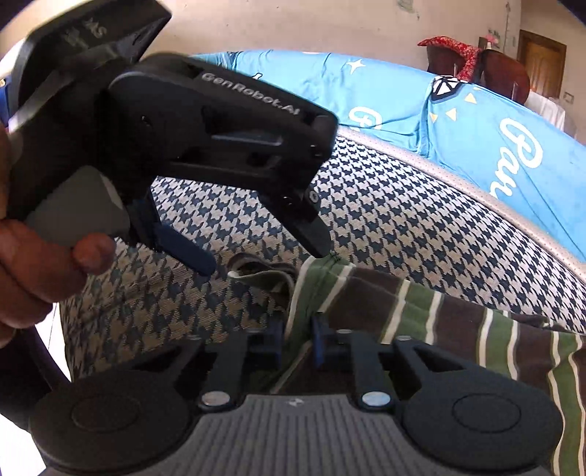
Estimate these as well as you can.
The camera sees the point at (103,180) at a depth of 0.091 m.
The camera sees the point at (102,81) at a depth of 0.064 m.
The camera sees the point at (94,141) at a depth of 0.079 m.
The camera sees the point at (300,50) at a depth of 1.147 m.
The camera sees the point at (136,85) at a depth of 0.066 m.
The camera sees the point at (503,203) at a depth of 0.314 m.
